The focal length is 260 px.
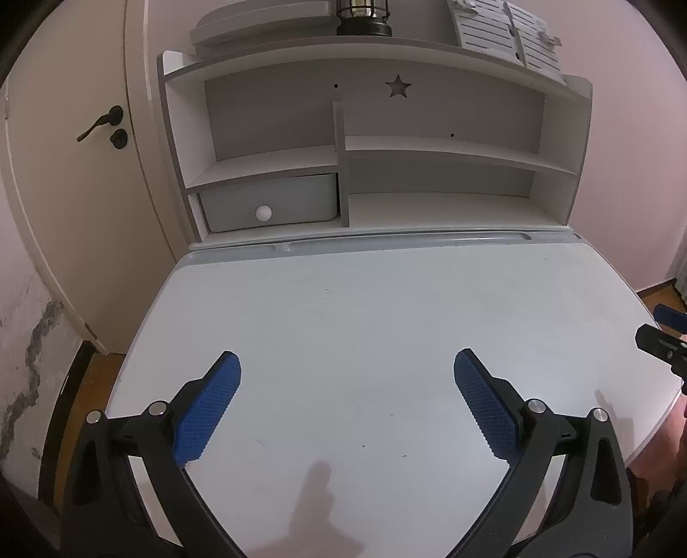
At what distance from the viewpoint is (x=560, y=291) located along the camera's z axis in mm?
277

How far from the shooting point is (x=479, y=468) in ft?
0.461

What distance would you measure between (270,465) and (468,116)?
0.618m

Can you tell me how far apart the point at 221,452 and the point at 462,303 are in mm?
281

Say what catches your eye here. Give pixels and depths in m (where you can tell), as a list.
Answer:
- grey drawer (270, 201): 0.392 m
- door (77, 171)
- black lantern (364, 16)

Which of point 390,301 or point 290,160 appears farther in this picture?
point 290,160

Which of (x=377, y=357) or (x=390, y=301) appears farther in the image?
(x=390, y=301)

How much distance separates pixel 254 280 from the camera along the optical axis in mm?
325

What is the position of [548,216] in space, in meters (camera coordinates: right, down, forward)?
(0.463, -0.143, 0.455)

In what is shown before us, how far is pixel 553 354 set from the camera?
207 millimetres

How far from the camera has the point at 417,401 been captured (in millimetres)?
194

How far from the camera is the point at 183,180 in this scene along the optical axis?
0.334 m

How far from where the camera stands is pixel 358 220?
0.425 meters

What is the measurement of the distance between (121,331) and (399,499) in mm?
1185

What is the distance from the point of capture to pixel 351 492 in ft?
0.460

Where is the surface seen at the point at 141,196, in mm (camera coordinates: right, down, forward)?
(-509, -207, 495)

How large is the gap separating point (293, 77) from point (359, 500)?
22.60 inches

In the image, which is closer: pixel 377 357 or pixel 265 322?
pixel 377 357
